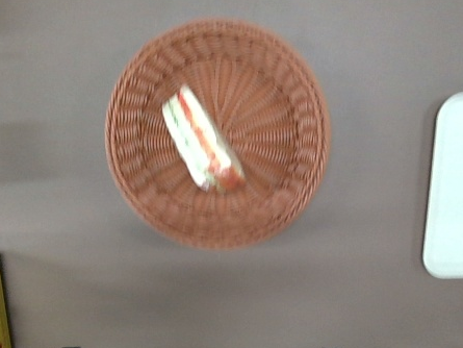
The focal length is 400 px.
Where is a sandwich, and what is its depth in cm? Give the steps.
Location: (200, 138)
Opposite edges: (168, 99), (228, 189)
Size in the image = √((228 - 168)² + (189 - 99)²) = 108 px
Physical size ≈ 14.5 cm
Depth = focal length · physical size / size in the image = 400 · 14.5 / 108 = 53.7 cm
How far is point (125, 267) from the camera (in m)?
0.620
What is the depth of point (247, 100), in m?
0.559
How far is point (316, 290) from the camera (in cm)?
62.2
